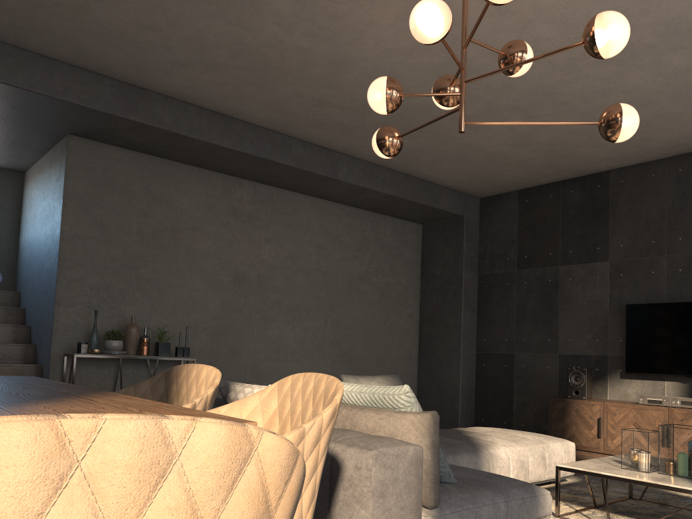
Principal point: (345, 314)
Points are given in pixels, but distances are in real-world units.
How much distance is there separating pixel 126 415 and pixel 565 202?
23.6 ft

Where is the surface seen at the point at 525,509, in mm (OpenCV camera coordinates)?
(755, 823, 2511)

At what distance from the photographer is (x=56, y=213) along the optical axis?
5.38 metres

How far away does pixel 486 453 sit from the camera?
12.3ft

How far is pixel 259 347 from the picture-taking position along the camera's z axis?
6.50 m

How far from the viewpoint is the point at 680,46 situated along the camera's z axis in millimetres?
4010

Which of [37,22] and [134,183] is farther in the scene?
[134,183]

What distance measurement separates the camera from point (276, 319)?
6658mm

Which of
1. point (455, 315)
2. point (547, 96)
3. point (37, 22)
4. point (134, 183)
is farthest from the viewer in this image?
point (455, 315)

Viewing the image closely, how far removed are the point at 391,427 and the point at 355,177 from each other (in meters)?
4.61

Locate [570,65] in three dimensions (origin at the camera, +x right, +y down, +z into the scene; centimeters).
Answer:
(163, -180, 433)

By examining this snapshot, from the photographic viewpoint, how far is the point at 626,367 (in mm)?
6164

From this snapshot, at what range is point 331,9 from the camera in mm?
3754

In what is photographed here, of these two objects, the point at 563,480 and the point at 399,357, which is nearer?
the point at 563,480

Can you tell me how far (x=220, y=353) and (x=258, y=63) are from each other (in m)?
2.93

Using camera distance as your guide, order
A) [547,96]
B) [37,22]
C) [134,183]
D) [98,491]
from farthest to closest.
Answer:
[134,183] > [547,96] > [37,22] > [98,491]

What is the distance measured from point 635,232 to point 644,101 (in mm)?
1793

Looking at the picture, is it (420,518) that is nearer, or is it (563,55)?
(420,518)

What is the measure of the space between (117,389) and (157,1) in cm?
333

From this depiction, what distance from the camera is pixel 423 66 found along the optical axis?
4.43 m

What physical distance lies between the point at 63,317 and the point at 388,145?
3374mm

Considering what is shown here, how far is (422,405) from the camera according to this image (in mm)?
7984

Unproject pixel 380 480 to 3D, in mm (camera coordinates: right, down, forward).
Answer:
(114, 557, 1997)
